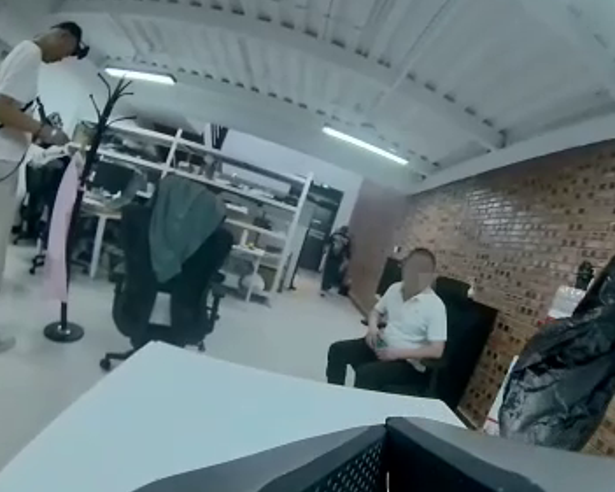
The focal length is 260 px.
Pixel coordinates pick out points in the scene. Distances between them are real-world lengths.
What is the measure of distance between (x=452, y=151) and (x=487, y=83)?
143.7cm

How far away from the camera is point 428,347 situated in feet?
4.15

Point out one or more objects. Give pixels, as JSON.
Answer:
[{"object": "table", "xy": [125, 426]}, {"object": "bag", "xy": [580, 349]}]

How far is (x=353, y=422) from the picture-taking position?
473 millimetres

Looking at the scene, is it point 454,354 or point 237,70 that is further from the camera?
point 237,70

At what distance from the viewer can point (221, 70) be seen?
333.1 centimetres

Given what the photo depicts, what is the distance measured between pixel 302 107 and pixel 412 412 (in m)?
3.96

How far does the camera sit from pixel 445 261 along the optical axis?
2599 mm

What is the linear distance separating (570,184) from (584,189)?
0.466ft

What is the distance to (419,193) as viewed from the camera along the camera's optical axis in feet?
12.89

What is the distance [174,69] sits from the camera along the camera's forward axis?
11.526 ft

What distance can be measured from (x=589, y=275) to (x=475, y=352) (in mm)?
1056

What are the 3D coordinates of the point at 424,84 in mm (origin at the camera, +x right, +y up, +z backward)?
(1034, 1591, -2196)

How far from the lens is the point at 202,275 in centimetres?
126.7

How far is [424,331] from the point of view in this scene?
130.9 centimetres

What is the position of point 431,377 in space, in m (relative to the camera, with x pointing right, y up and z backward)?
(0.682, -0.747, -1.257)

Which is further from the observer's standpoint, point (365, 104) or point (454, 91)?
point (365, 104)

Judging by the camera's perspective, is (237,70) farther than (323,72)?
Yes
